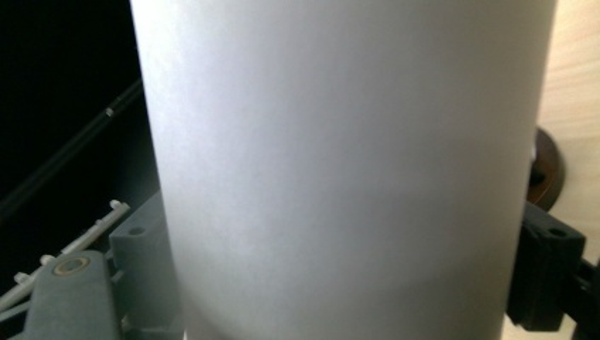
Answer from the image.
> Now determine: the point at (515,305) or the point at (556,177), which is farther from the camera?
The point at (556,177).
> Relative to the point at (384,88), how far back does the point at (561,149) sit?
~14.7 centimeters.
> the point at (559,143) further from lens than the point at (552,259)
Yes.
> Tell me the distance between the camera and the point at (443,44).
~4.4 centimeters.
